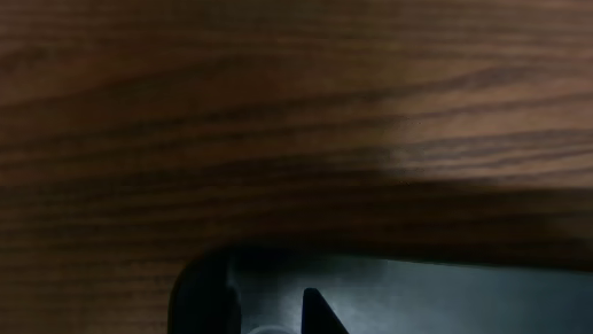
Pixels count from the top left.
As far as I can tell, the spot at (517,245) is 15.5 centimetres from the camera.
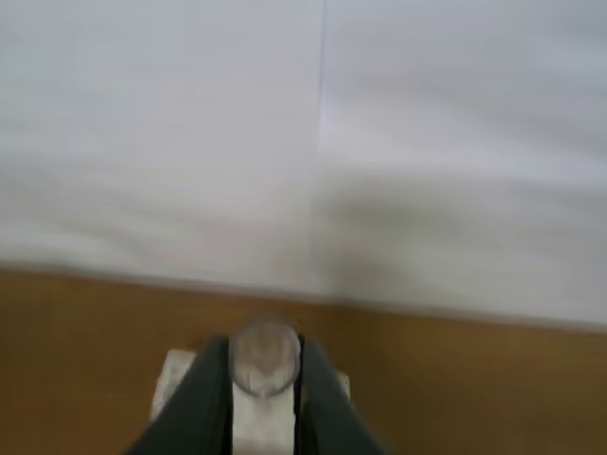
As far as I can tell, the spot at (534,47) is 28.4 centimetres from the camera.
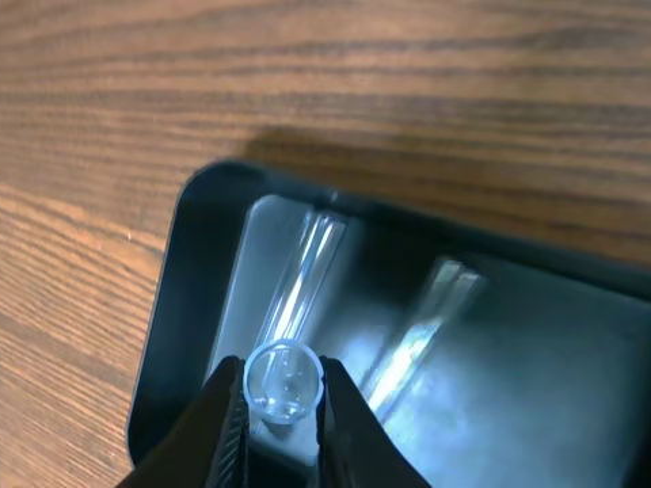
As far as I can tell, the spot at (71,452) is 23.3 centimetres from the camera.
